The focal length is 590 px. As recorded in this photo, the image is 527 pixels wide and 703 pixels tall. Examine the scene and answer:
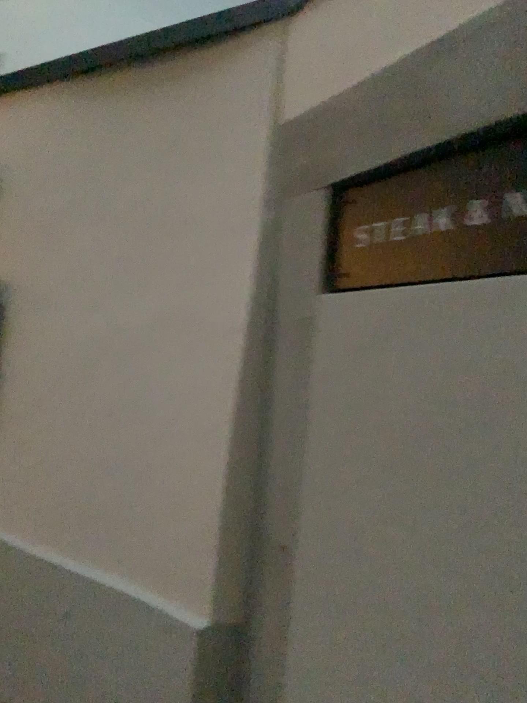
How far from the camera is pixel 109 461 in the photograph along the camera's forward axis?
2023mm

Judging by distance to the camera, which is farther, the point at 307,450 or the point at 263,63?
the point at 263,63

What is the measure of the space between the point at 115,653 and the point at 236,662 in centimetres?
41

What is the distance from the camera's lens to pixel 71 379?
219cm

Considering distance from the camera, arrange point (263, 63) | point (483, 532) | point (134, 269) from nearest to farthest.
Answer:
point (483, 532)
point (263, 63)
point (134, 269)

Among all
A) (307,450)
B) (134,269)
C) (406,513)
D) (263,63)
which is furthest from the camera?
(134,269)

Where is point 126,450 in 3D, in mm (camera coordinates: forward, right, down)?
(1985, -460, 360)

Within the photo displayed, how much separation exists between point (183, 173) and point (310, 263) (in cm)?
67

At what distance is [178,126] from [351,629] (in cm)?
167

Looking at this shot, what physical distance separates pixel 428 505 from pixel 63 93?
2.17 m

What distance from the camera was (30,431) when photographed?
2.29 metres

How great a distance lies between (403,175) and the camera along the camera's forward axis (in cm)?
141

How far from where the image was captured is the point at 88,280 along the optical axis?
2.22m

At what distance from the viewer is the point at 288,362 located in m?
1.66

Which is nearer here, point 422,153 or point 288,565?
point 422,153

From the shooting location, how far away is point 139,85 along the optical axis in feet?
7.23

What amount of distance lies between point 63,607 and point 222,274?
1270mm

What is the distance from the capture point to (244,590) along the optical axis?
1722mm

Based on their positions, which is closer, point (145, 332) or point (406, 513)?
point (406, 513)

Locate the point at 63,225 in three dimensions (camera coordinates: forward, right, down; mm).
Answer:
(2338, -793, -472)

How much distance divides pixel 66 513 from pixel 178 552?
564mm

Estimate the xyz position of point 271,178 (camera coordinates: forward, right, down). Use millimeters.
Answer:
(1783, 28, -501)

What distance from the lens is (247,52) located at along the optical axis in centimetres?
191
